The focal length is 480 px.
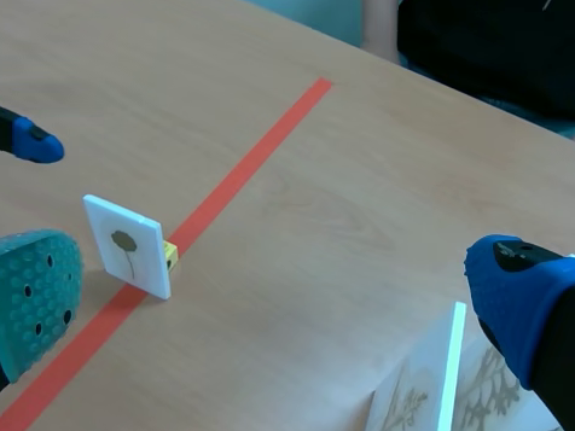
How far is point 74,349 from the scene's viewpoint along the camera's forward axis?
1.117ft

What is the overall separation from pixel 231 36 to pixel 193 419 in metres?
0.470

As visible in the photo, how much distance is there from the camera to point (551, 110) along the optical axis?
2.620 feet

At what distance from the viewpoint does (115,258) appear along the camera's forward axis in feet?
1.184

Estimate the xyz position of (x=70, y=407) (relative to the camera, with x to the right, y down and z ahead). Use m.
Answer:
(-0.144, 0.128, 0.315)

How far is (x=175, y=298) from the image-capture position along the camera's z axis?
37.5 centimetres

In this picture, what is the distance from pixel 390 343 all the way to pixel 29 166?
1.169ft

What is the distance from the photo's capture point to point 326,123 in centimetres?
53.2

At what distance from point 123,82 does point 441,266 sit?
0.388m

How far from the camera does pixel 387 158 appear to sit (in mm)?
509

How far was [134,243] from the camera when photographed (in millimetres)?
334

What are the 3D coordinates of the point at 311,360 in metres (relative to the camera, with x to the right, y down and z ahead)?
(0.018, 0.111, 0.355)

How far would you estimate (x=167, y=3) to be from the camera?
0.645 meters

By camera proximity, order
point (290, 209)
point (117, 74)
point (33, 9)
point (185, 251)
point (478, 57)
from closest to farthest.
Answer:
point (185, 251) → point (290, 209) → point (117, 74) → point (33, 9) → point (478, 57)

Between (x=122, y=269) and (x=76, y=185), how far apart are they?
0.115 meters

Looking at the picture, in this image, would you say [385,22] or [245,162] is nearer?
[245,162]

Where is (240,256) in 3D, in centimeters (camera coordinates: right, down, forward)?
(-3.9, 3.5, 40.7)

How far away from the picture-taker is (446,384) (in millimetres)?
205

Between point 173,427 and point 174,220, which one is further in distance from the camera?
point 174,220

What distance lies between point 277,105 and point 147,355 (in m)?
0.312

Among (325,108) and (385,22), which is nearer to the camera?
(325,108)

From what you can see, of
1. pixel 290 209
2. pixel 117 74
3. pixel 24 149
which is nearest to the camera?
pixel 24 149

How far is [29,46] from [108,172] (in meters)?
0.218
